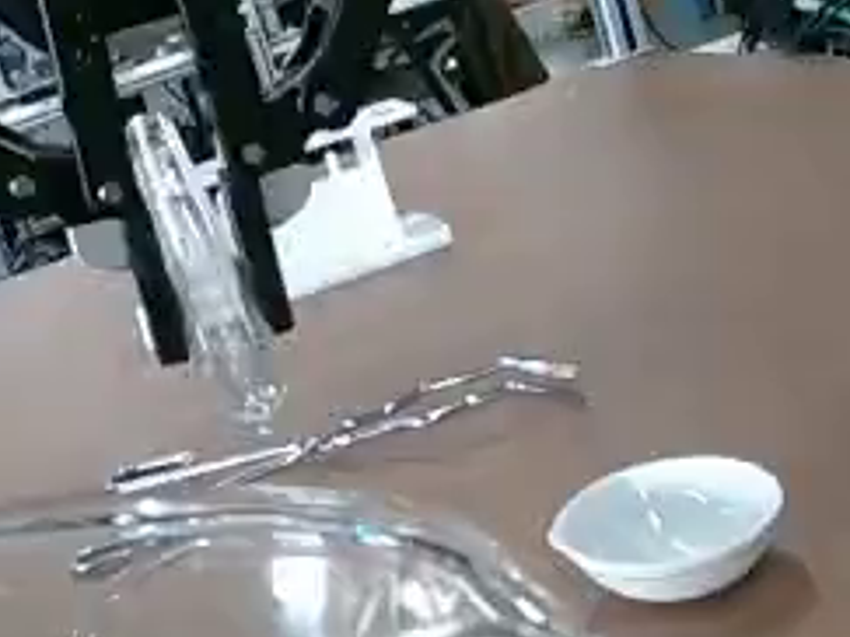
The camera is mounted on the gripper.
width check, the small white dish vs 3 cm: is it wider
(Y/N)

Y

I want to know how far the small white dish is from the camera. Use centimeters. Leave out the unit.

40.4

